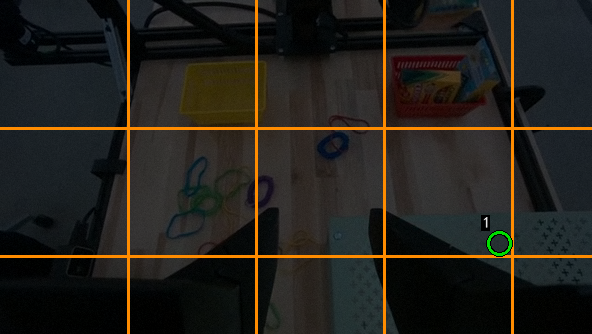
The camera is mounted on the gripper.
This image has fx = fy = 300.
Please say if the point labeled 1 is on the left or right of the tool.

Right

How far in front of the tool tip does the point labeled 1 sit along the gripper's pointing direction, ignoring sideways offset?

19.4 centimetres

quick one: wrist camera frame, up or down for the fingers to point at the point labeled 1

Down

